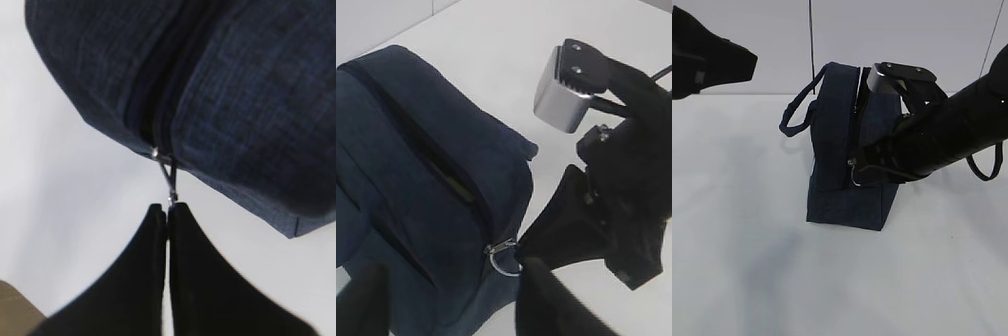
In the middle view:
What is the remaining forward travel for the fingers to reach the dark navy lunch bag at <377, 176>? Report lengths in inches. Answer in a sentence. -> The along-axis distance from the fingertips to the dark navy lunch bag at <377, 176> works out to 7.0 inches.
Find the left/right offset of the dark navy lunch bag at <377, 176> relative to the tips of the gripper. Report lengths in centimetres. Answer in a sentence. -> With respect to the gripper tips, the lateral displacement of the dark navy lunch bag at <377, 176> is 4.6 centimetres to the left.
